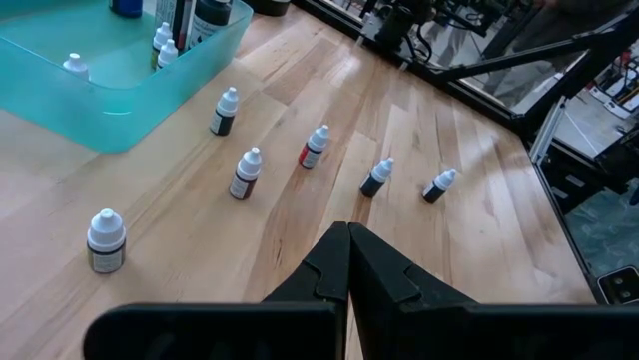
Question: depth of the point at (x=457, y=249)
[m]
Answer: 0.347 m

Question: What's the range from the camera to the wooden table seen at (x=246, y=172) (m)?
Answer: 0.252 m

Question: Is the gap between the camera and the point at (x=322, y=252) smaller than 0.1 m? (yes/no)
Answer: yes

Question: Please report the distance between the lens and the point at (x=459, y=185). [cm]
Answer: 44.6 cm

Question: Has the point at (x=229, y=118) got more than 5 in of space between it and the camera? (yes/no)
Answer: yes

